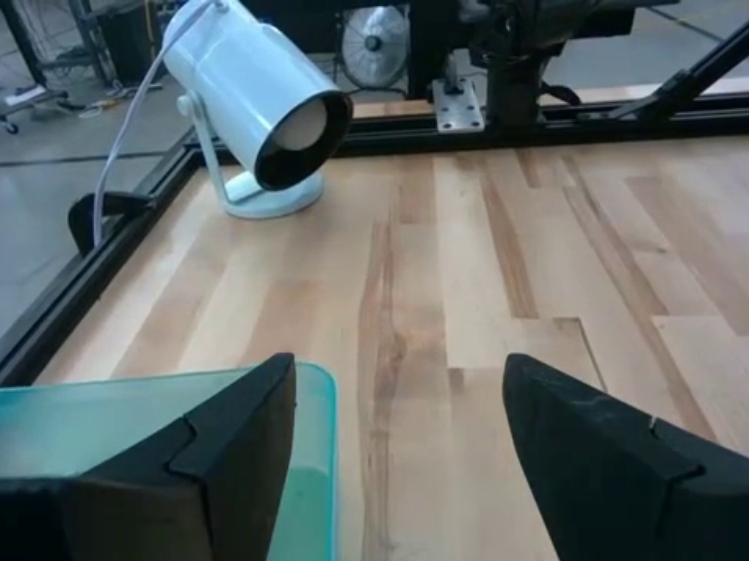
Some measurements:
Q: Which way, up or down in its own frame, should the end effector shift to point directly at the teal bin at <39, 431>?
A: down
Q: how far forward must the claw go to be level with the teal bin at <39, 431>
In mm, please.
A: 157
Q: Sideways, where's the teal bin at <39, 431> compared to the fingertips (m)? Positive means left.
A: 0.200
